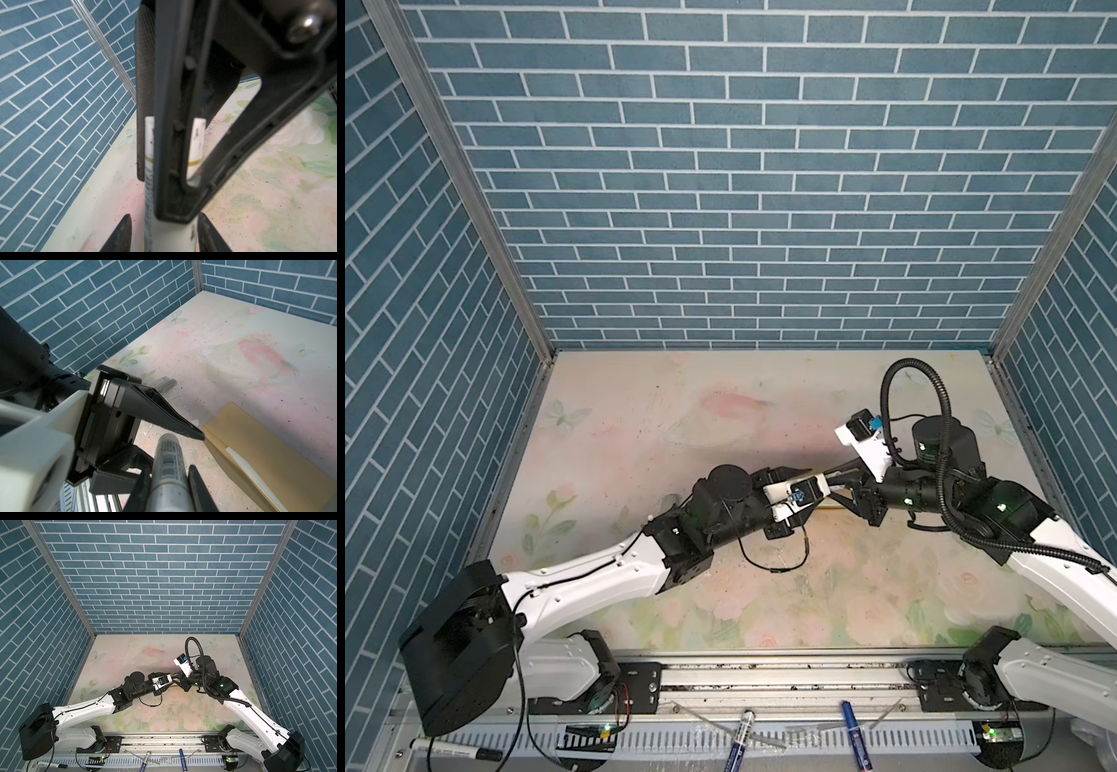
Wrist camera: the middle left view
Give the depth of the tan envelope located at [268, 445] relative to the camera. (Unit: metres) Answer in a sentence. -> Measured from the camera, the tan envelope located at [268, 445] is 0.295 m away.
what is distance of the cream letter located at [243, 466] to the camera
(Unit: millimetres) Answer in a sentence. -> Along the camera's viewing axis, the cream letter located at [243, 466] is 287 mm out.
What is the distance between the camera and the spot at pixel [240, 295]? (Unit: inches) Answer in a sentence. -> The distance between the lens and the spot at pixel [240, 295] is 24.7 in.
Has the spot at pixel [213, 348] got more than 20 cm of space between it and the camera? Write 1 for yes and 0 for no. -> 1
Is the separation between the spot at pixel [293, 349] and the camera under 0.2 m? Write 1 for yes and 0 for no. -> 0
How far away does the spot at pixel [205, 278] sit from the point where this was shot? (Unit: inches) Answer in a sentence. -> From the viewpoint of this photo, the spot at pixel [205, 278] is 28.7 in away.
